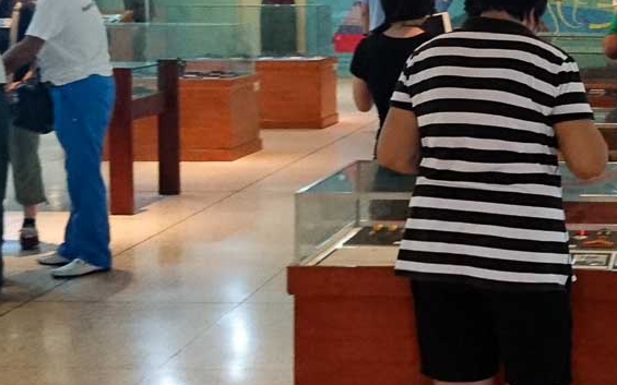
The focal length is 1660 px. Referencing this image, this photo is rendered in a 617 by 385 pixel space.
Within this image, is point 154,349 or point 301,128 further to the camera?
point 301,128

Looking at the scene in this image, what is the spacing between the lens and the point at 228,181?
39.6 ft

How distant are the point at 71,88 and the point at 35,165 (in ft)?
3.66

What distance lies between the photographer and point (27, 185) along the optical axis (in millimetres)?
9242

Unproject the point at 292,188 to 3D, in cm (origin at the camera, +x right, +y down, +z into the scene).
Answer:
(-12, -3, 1167)

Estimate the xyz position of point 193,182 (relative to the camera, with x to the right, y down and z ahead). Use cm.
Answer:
(-83, -7, 1207)

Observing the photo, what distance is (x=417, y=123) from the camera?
3.93 metres

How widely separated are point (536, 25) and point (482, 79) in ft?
0.75

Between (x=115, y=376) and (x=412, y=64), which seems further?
(x=115, y=376)

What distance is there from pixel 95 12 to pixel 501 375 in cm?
467

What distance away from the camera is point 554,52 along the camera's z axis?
149 inches

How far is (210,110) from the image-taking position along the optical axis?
13.4m

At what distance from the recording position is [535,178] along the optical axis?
3747 mm

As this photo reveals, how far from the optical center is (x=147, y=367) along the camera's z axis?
630cm

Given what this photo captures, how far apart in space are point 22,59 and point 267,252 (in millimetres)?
1764

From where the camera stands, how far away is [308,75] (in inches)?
640

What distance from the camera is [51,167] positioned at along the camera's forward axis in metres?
11.6

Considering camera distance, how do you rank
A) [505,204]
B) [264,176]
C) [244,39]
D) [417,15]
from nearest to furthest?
[505,204] → [417,15] → [264,176] → [244,39]

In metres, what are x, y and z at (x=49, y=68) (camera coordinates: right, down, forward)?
(-1.29, -0.62, 8.26)

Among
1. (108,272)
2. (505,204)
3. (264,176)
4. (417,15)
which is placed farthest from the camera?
(264,176)

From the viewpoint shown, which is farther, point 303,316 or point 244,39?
point 244,39

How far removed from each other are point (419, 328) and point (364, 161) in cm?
77

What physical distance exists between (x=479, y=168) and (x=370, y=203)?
711 mm
